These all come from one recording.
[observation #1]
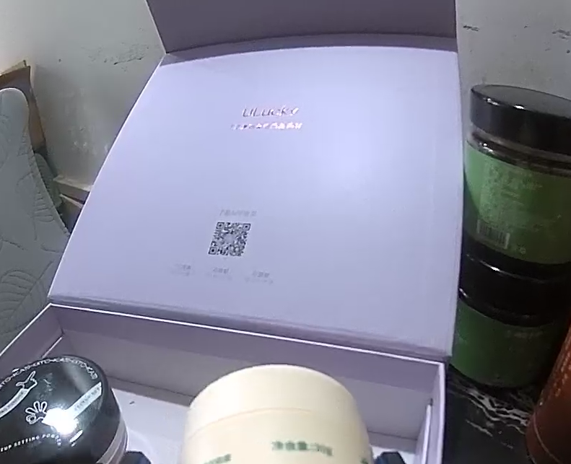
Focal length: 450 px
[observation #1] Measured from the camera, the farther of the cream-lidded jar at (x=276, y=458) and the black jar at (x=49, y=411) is the black jar.
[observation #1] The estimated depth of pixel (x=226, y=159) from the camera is 0.26 m.
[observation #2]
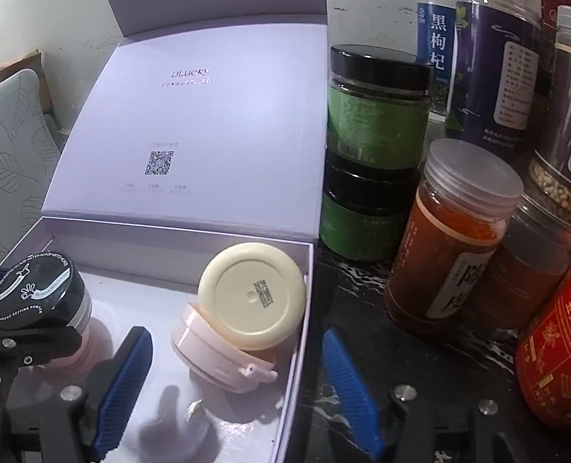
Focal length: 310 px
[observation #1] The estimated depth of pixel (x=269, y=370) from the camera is 0.10 m.
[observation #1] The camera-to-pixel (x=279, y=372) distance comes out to 0.10 m.
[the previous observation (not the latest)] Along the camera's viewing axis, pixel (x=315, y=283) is 0.20 m out.
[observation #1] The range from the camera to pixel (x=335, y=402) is 0.10 m.
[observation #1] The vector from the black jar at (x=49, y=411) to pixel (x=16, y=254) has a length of 0.69 m.
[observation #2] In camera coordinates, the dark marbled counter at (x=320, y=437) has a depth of 0.15 m.
